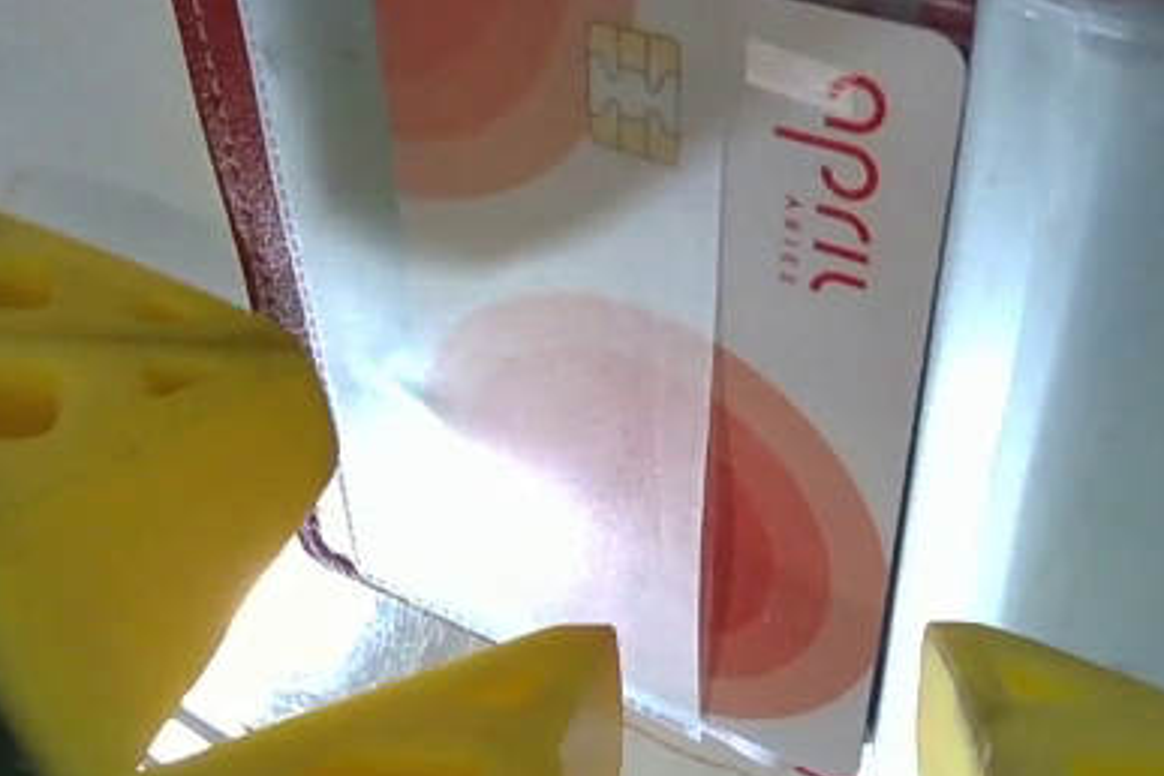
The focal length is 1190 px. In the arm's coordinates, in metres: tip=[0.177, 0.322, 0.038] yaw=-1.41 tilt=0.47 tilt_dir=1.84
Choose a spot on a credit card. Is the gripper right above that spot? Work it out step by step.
Credit card: at (672, 353)
Where the gripper would land: (869, 531)
Gap right in the image ≈ -0.020 m
Gap up in the image ≈ 0.013 m
Image right, in the arm's axes = (cos(yaw), sin(yaw)) = (cos(-1.41), sin(-1.41)) = (0.160, -0.987)
Image up, in the arm's axes = (-sin(yaw), cos(yaw)) = (0.987, 0.160)
Move = gap right * image right + gap up * image up = -0.020 * (0.160, -0.987) + 0.013 * (0.987, 0.160) = (0.010, 0.022) m
Goal = tip + move = (0.177, 0.322) + (0.010, 0.022) = (0.187, 0.344) m
Distance to move = sqrt(0.010^2 + 0.022^2) = 0.024 m
Lined up (within 0.02 m)? 0.024 >= 0.02, so no
